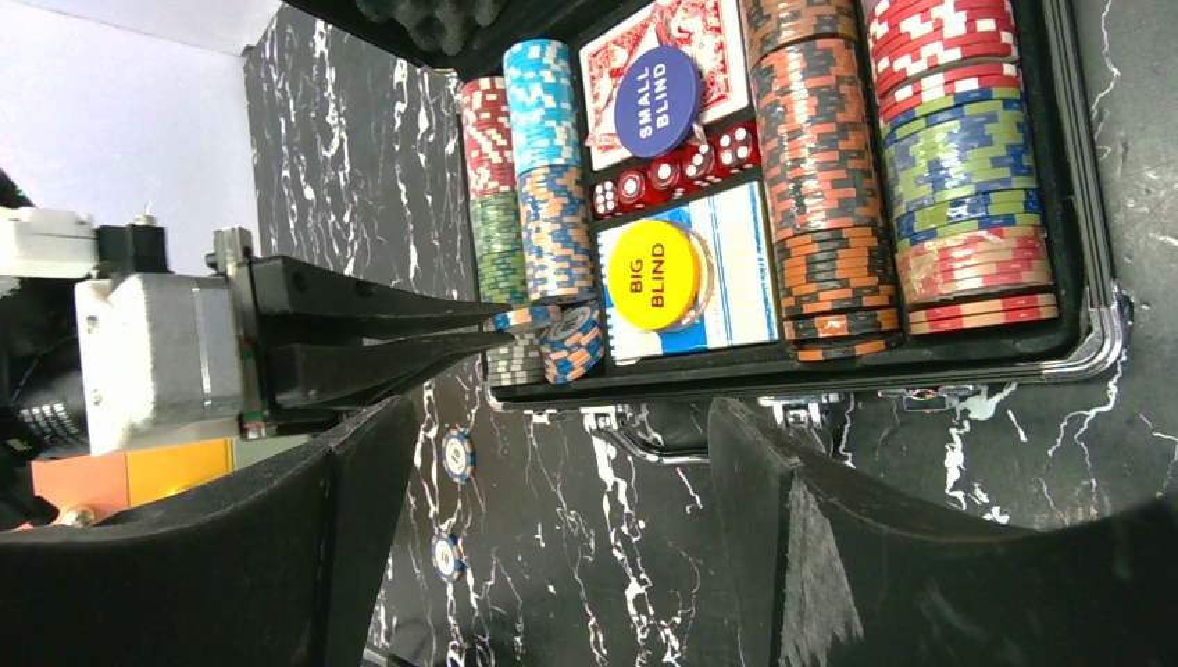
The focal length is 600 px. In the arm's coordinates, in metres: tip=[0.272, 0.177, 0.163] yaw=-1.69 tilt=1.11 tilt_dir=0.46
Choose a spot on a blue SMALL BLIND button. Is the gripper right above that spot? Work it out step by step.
Blue SMALL BLIND button: at (659, 102)
Going straight down, the gripper lands at: (787, 379)
Offset right in the picture ≈ -0.057 m
Offset up in the picture ≈ 0.118 m
Picture right, in the arm's axes = (cos(yaw), sin(yaw)) = (cos(-1.69), sin(-1.69)) = (-0.119, -0.993)
Picture up, in the arm's axes = (-sin(yaw), cos(yaw)) = (0.993, -0.119)
Move = offset right * picture right + offset up * picture up = -0.057 * (-0.119, -0.993) + 0.118 * (0.993, -0.119) = (0.124, 0.043) m
New position = tip + move = (0.272, 0.177) + (0.124, 0.043) = (0.396, 0.220) m
Distance to move = sqrt(0.124^2 + 0.043^2) = 0.131 m
Lined up (within 0.02 m)? 0.131 >= 0.02, so no
